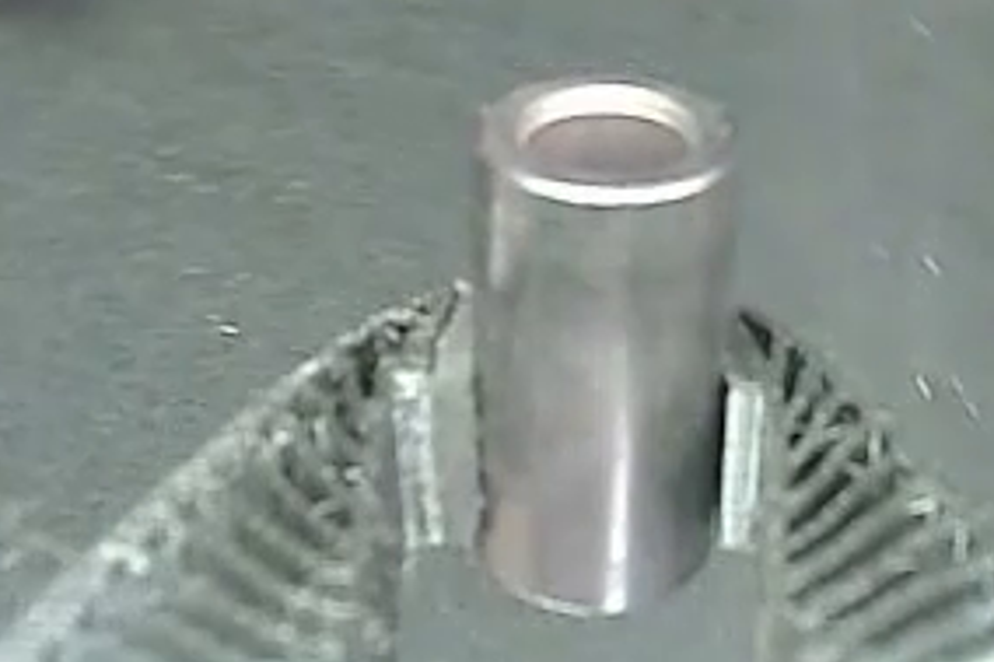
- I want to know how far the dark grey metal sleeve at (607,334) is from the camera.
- 0.111 m.
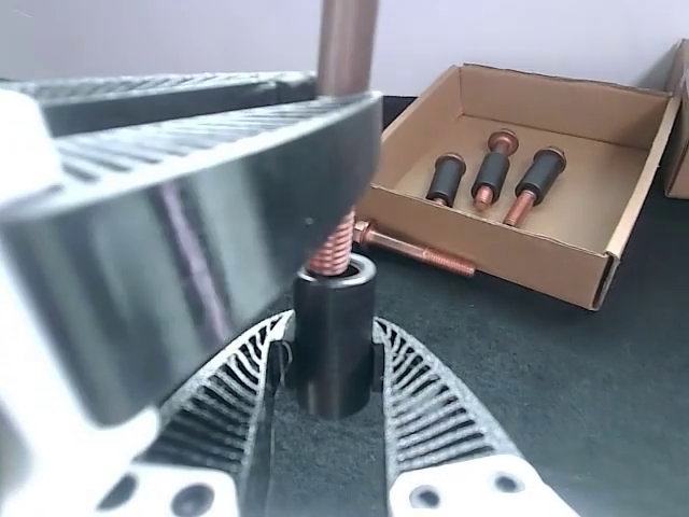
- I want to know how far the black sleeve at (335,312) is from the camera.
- 0.106 m.
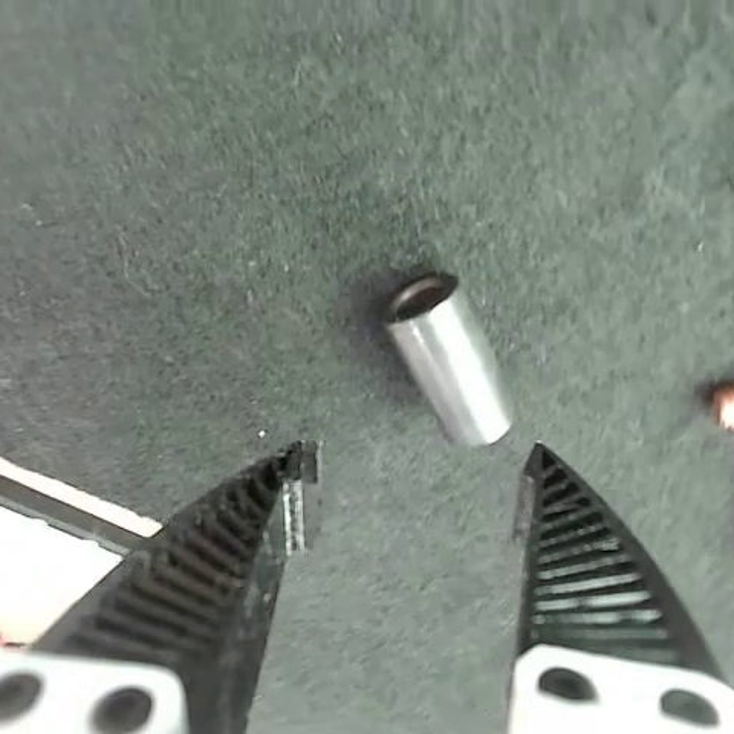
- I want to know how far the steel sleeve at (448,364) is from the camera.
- 0.153 m.
